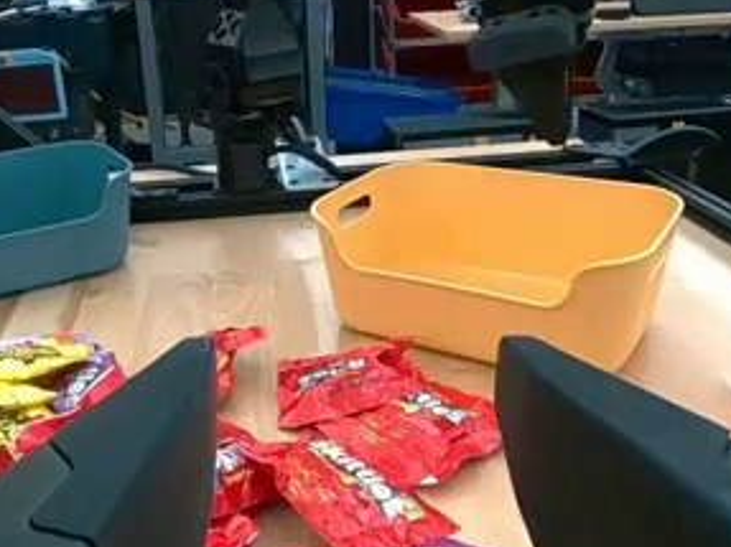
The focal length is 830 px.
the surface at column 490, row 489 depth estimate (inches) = 15.2
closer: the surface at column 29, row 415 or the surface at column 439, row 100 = surface at column 29, row 415
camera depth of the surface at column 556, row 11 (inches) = 18.2
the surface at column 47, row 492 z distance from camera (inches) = 2.5
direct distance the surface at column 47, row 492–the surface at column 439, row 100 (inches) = 108.6
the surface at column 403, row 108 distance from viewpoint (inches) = 110.2
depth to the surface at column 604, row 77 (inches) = 110.9
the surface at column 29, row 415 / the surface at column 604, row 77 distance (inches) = 106.0
